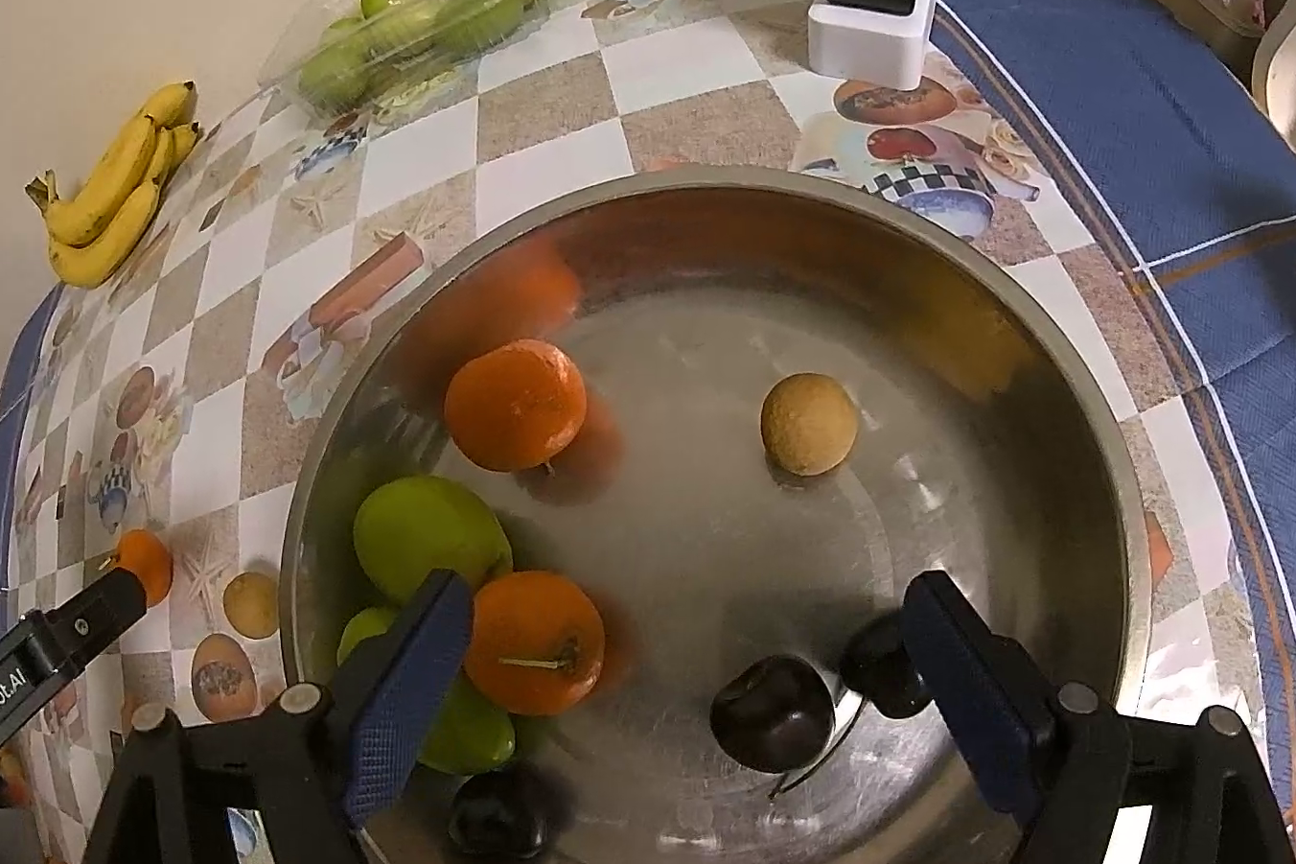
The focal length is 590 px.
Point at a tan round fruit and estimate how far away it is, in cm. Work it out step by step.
Pixel: (806, 412)
Edge pixels: (809, 373), (809, 476)
Size in pixels = 476 - 373 = 103 px
Real size: about 2.6 cm
Depth = focal length * real size / size in pixels = 590 * 2.6 / 103 = 14.9 cm
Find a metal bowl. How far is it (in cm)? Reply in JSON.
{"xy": [688, 287], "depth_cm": 18.0}
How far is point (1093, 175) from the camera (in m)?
0.176
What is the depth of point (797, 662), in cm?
12.7
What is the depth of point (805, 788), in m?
0.129
